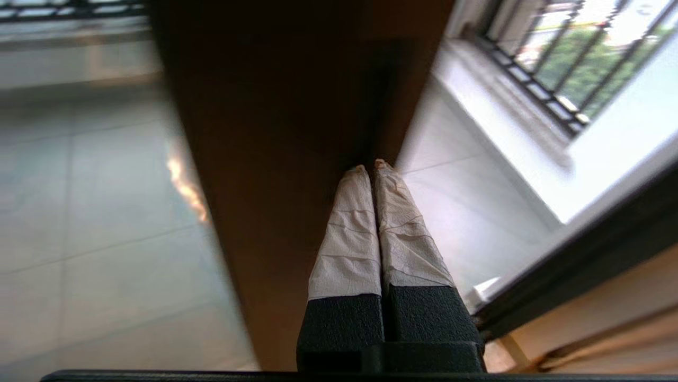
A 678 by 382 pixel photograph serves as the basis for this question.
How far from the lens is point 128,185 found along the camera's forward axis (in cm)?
133.4

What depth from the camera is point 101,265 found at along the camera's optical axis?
3.765ft

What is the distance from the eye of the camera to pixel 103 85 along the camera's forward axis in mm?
1570

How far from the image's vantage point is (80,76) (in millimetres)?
1496

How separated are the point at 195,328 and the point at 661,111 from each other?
5.154 ft

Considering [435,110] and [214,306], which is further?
[435,110]

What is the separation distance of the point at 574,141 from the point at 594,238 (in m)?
0.735

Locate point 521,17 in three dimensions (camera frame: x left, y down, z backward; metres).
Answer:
(-0.820, -0.815, -1.522)

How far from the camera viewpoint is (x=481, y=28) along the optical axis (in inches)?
68.15

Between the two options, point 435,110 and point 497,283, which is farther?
point 435,110

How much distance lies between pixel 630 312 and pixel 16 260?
1.728m

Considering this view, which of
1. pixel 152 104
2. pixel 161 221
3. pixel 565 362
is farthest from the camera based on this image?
pixel 152 104

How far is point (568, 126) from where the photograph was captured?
1.398 meters

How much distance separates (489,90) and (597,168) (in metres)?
0.590

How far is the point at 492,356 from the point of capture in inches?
43.53

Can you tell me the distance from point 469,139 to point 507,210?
1.449 feet

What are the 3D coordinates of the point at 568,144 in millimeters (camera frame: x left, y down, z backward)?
(-915, -218, -1355)

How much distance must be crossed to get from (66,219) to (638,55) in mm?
2075

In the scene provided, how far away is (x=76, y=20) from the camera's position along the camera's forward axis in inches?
54.88

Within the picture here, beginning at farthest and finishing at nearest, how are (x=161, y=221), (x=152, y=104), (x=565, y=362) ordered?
(x=152, y=104) → (x=161, y=221) → (x=565, y=362)

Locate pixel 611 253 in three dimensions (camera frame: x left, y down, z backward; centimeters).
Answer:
(-58.0, 11.4, -72.3)

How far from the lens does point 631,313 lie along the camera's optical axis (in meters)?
0.731

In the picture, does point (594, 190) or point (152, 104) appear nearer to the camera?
point (594, 190)
